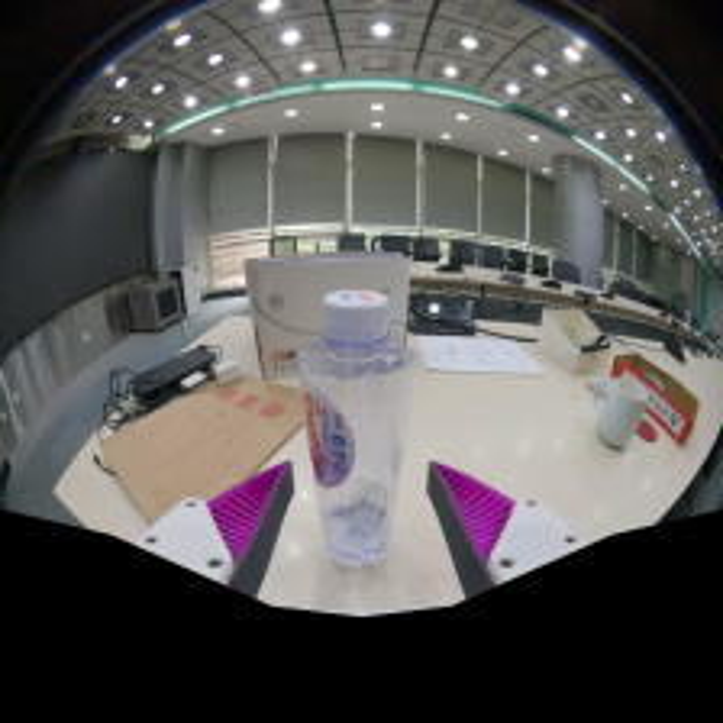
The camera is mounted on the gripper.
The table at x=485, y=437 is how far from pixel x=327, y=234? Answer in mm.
about 5166 mm
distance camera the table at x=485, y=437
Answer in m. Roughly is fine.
about 0.38 m
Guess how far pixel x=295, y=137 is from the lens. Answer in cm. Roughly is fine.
about 389 cm
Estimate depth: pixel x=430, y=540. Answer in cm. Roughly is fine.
about 24 cm
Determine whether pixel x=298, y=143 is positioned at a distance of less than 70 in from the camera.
no
